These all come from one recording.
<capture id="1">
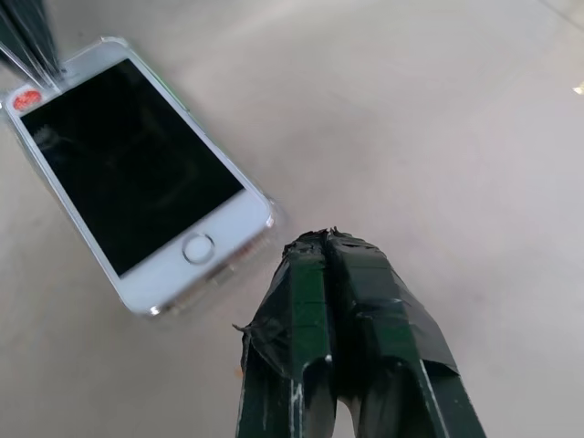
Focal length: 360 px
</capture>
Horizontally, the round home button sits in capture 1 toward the left.
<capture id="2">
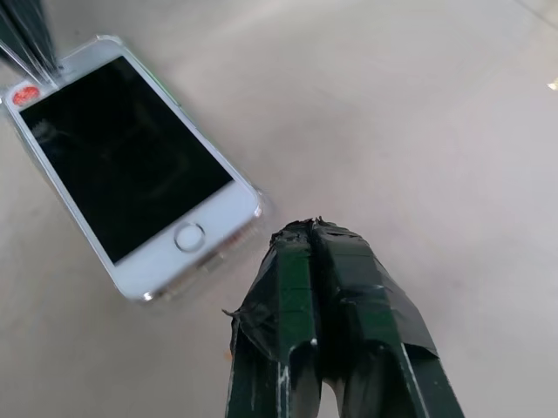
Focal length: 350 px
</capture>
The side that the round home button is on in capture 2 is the left.
